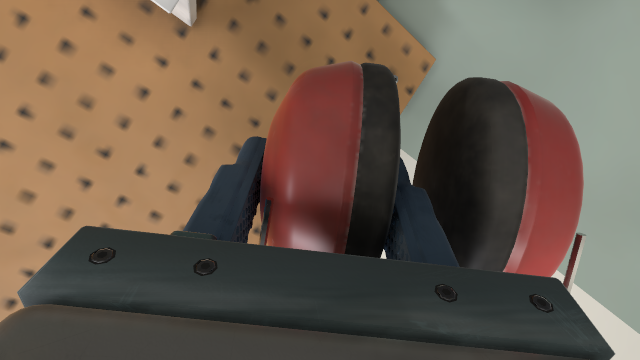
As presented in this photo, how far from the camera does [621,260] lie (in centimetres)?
51.9

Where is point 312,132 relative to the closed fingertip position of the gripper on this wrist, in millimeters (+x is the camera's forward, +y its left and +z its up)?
(-51, 4, 8)

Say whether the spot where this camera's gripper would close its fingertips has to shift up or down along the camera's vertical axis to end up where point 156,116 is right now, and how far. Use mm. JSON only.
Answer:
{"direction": "up", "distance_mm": 38}

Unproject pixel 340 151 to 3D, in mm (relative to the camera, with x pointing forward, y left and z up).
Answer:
(110, -7, 9)

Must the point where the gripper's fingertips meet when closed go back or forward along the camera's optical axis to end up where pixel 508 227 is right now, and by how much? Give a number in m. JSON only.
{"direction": "back", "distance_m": 0.051}

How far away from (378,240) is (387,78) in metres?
0.057

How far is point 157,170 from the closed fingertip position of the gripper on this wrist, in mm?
153

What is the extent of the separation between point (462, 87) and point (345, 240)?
80 mm

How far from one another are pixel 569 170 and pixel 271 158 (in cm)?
10.3

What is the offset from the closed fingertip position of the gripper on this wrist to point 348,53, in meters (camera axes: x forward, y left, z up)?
(0.119, -0.022, 0.097)

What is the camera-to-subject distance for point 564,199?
0.375 feet

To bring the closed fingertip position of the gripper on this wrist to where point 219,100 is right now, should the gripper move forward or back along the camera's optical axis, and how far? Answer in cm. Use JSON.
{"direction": "forward", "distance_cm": 9.4}

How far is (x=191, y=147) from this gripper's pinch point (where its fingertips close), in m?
0.138

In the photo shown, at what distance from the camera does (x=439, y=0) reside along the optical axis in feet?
1.057

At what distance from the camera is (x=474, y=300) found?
0.233ft

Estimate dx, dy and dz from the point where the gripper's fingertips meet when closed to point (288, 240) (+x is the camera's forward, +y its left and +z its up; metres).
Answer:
(-0.044, 0.012, -0.029)

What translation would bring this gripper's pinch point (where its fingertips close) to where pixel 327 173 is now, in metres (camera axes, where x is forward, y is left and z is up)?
(-0.053, -0.001, -0.006)

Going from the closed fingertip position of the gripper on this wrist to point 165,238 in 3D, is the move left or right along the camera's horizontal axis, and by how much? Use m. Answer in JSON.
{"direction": "left", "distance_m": 0.035}

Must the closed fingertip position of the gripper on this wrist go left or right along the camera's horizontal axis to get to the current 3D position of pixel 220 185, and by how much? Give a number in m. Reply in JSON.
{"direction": "left", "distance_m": 0.036}

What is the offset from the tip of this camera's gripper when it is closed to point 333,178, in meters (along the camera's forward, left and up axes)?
(-0.054, -0.003, -0.007)
